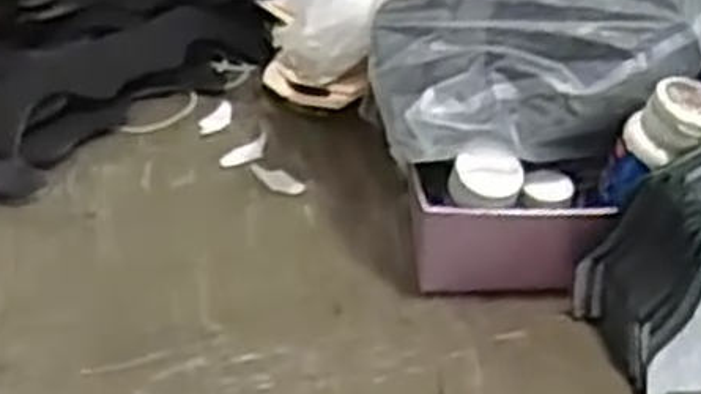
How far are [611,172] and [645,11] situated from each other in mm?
86

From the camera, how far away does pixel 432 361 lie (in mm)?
592

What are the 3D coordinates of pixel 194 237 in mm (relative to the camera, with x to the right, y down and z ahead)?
(-85, 22, 669)

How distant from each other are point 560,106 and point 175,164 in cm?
24.9

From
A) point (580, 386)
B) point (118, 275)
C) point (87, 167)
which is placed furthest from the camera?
point (87, 167)

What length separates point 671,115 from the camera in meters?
0.582

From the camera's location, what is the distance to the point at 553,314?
62.0cm

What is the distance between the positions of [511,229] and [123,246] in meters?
0.211

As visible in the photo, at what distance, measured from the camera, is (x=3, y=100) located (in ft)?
2.376

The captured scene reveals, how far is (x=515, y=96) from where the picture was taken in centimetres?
60.1

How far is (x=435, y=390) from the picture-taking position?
1.914ft

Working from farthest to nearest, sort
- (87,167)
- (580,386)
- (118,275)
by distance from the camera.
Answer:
(87,167)
(118,275)
(580,386)

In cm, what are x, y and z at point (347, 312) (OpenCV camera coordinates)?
(-0.1, 6.0, 62.4)

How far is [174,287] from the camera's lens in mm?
634

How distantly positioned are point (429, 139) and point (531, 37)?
0.078m

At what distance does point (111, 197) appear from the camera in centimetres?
69.7

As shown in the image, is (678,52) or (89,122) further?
(89,122)

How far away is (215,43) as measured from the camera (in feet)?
2.590

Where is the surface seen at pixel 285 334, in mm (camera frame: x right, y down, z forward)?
(-32, 70, 611)

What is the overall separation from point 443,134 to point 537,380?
0.132m

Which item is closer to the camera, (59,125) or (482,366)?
(482,366)

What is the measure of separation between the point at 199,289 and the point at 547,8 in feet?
0.769

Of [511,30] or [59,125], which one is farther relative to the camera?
[59,125]
